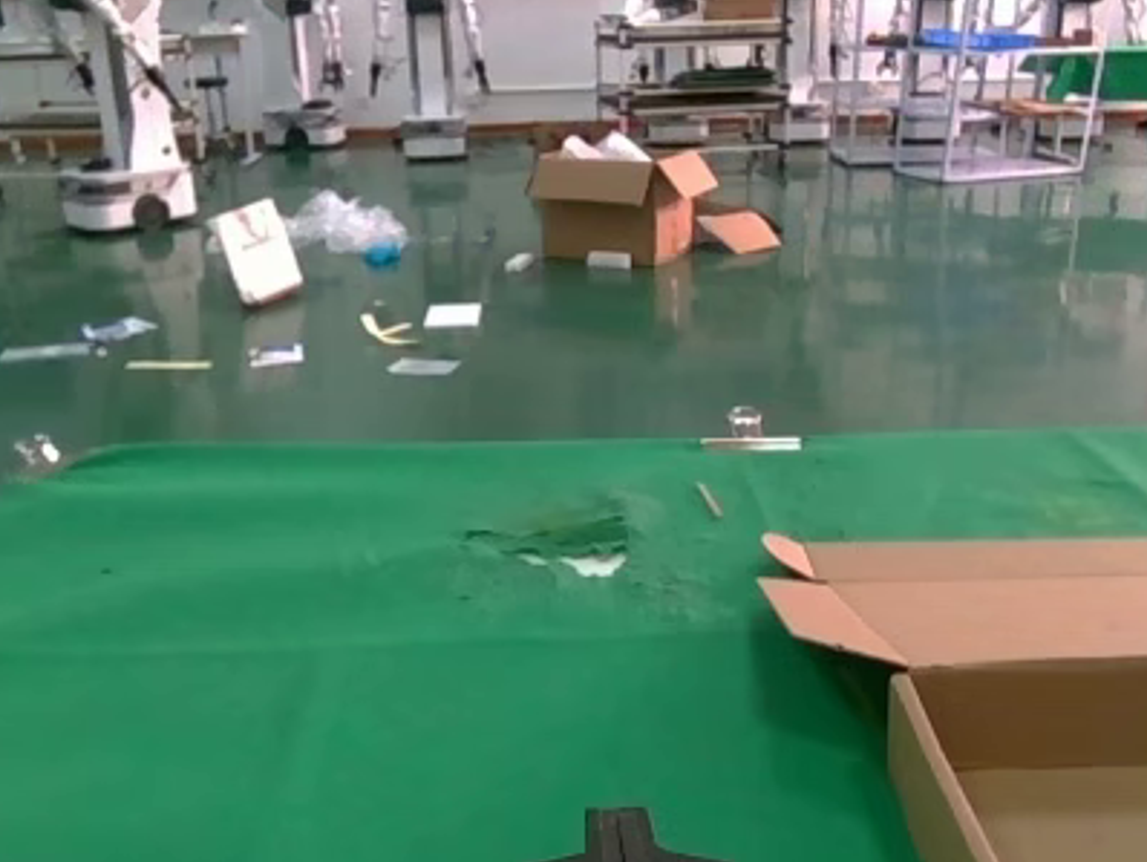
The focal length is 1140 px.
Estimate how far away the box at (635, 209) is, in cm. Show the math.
True size ≈ 55.0 cm
Endpoints: (540, 211), (693, 208)
Size in the image = √((693 − 540)² + (211 − 208)²) = 153 px
Distance = focal length × true size ÷ size in the image = 1140 × 55.0 ÷ 153 = 409.8 cm
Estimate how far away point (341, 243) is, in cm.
422.0
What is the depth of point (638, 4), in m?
5.34
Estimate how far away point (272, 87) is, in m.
5.72
